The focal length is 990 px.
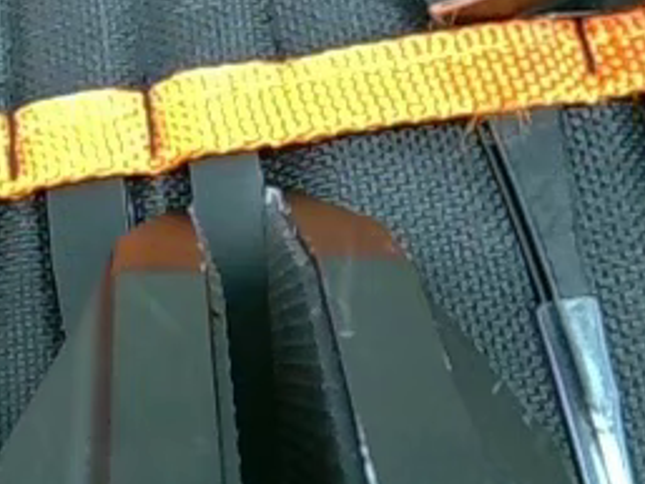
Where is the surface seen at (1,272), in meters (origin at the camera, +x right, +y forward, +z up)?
(-0.033, 0.101, -0.003)

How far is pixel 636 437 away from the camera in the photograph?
10.1cm

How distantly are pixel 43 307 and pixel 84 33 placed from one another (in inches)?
1.19

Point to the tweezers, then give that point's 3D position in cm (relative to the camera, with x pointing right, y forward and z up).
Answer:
[232, 224], at (-0.9, 9.8, 0.2)

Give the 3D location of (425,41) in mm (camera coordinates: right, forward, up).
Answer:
(10, 103, 21)

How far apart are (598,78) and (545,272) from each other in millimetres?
20

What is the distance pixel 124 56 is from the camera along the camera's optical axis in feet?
0.340

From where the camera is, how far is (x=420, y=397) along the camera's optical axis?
0.069 meters

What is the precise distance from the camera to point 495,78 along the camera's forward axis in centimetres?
10.3

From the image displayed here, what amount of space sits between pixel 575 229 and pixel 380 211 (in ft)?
0.064

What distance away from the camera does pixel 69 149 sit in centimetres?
10.0

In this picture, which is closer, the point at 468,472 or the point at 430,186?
the point at 468,472

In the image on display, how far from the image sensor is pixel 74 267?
0.096 m

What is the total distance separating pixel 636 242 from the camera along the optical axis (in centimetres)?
10.6

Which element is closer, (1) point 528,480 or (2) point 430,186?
(1) point 528,480

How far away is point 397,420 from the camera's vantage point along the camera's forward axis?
0.067 meters

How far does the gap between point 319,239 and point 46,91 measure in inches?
1.49

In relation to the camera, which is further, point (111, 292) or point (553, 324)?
point (553, 324)
